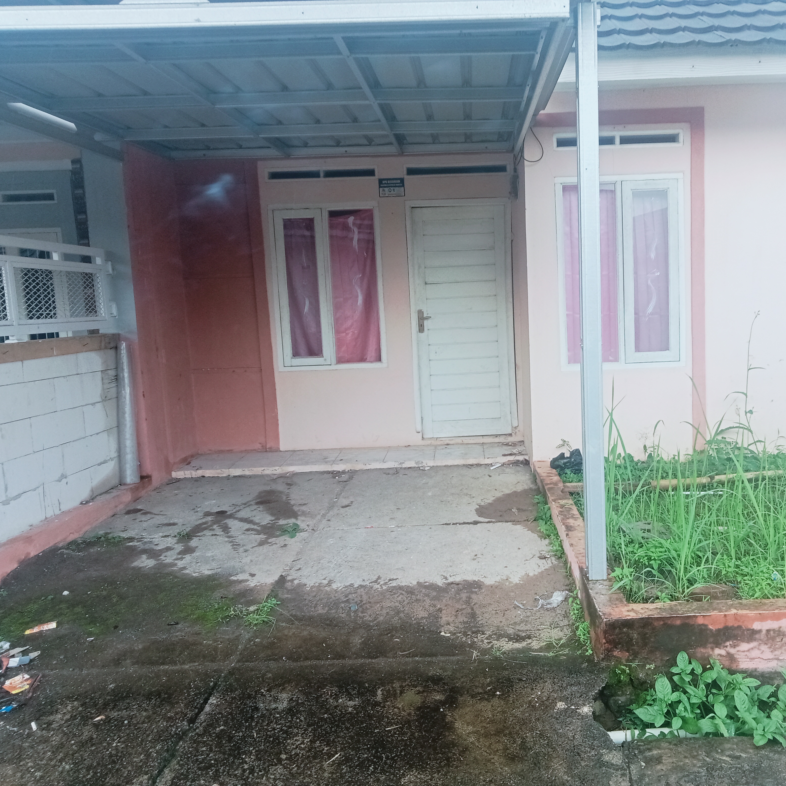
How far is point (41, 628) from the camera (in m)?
3.584
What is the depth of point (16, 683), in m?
3.029
